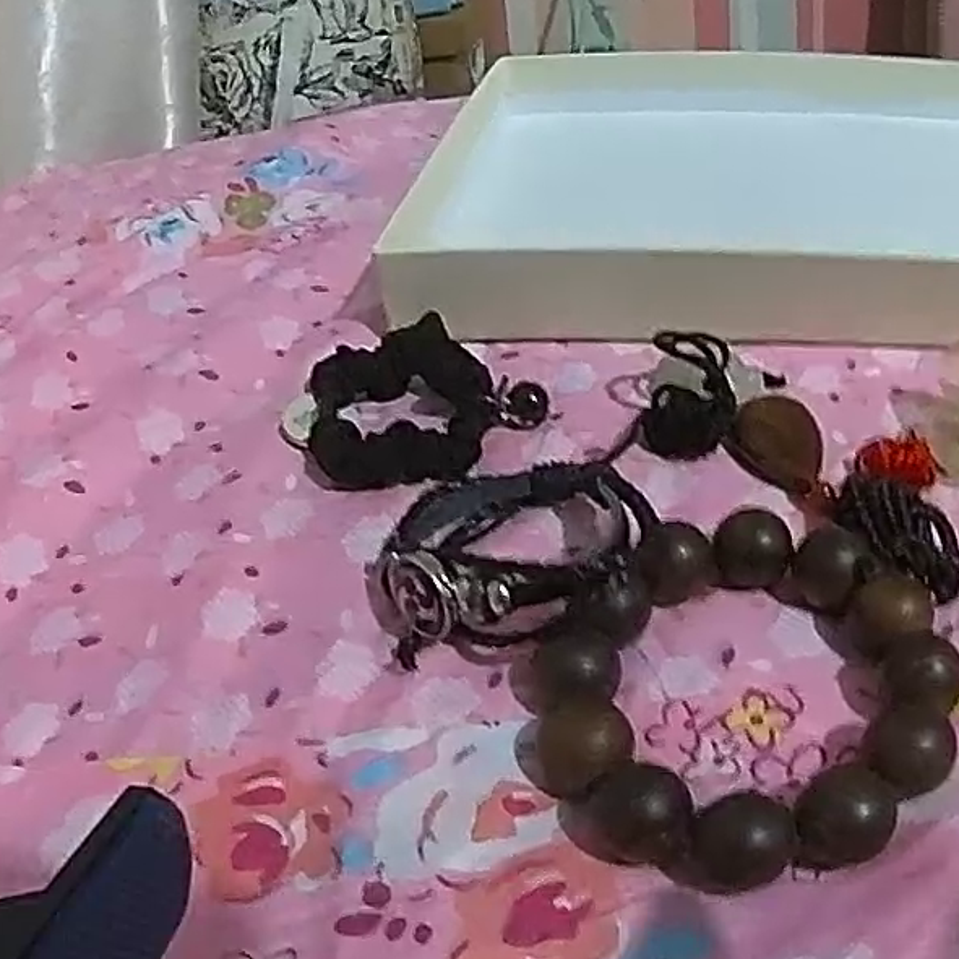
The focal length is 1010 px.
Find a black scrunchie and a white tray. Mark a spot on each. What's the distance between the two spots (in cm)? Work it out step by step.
Black scrunchie: pixel (419, 356), depth ≈ 29.9 cm
White tray: pixel (599, 195), depth ≈ 41.4 cm
Offset across the image ≈ 10.5 cm
Depth offset = 41.4 - 29.9 = 11.5 cm
Distance = sqrt(offset across the image^2 + depth offset^2) = sqrt(10.5^2 + 11.5^2) = 15.6 cm
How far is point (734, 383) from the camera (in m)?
0.290
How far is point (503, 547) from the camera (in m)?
0.250
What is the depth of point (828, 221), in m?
0.382
